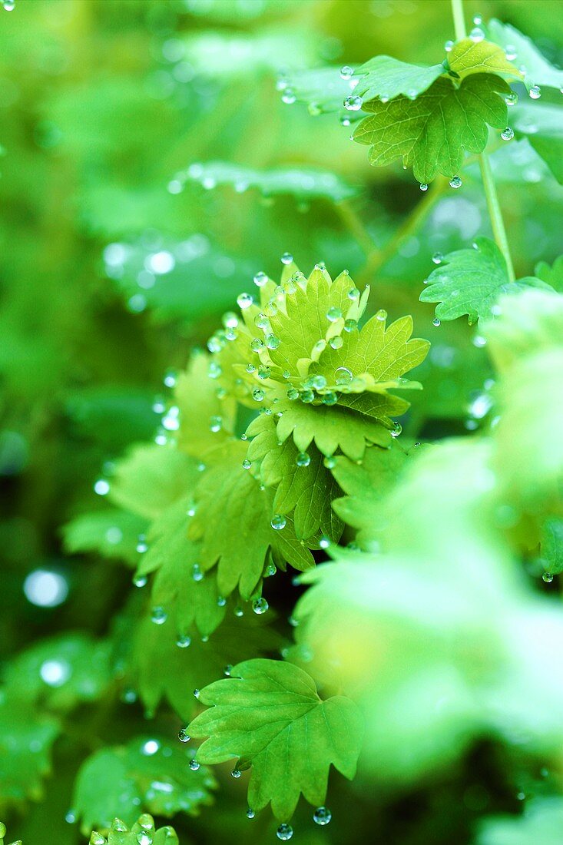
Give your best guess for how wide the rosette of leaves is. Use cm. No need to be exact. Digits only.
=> 3
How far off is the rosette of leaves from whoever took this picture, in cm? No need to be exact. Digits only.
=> 14
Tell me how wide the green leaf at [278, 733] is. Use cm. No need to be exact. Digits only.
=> 2
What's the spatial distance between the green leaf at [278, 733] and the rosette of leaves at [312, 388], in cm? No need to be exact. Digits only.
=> 4
